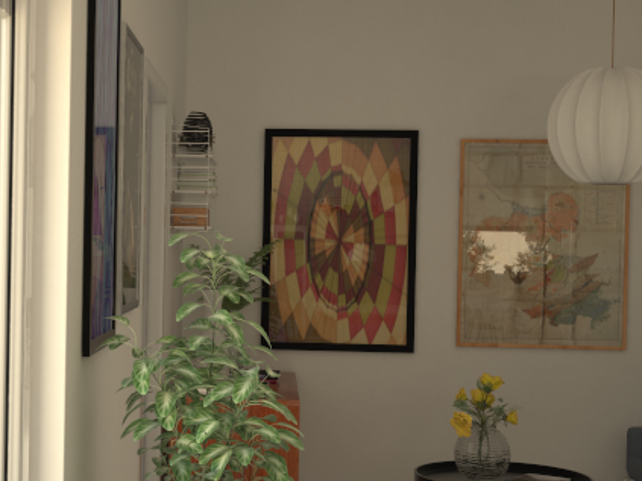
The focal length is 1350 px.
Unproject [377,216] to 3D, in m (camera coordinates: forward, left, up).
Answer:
(6.95, -0.28, 0.12)

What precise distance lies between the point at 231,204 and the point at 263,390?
12.6ft

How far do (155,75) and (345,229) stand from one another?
2127 mm

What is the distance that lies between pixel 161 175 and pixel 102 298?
2.12 meters

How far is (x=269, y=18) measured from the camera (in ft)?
22.8

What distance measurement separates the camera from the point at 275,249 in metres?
6.93

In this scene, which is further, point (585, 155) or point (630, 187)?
point (630, 187)

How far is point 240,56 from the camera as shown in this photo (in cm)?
695

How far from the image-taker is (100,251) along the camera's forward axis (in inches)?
136

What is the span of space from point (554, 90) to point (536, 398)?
1.56 meters

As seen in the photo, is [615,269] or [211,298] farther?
[615,269]

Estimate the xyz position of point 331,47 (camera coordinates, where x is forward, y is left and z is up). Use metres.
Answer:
(6.97, -0.05, 0.99)

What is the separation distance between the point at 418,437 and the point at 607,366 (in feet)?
3.32

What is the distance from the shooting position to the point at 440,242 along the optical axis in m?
6.98

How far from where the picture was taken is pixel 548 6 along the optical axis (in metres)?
7.00

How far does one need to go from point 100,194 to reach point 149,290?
85.3 inches

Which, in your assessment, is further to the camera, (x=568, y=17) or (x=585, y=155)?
(x=568, y=17)

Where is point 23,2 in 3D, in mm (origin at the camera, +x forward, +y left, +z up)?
(2919, 654, 526)

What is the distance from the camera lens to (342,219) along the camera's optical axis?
6947mm

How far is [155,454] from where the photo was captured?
5.57 meters

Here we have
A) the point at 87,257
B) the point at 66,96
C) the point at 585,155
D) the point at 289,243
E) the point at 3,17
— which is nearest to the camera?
the point at 3,17

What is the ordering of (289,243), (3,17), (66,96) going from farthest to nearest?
(289,243) > (66,96) > (3,17)

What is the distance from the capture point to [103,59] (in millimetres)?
3447
